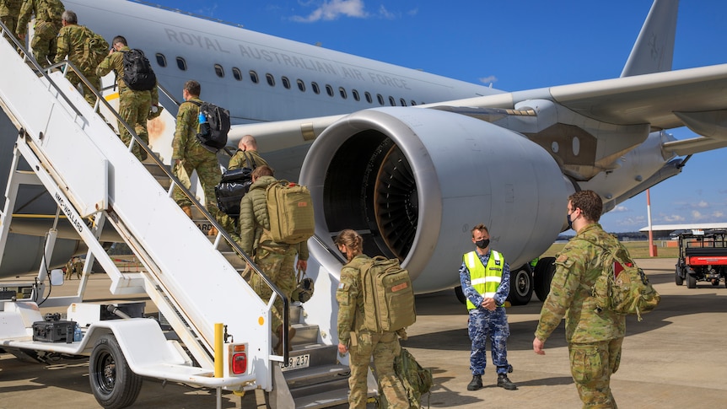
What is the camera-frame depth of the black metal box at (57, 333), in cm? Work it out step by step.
Edges: (32, 329), (75, 330)
True size parallel to the image plane ~ 33.7 cm
Size in pixels = sqrt((75 - 32)**2 + (330 - 329)**2) = 43 px
Focal length ~ 720 px
Depth = focal length * true size / size in pixels = 720 * 33.7 / 43 = 564.3 cm
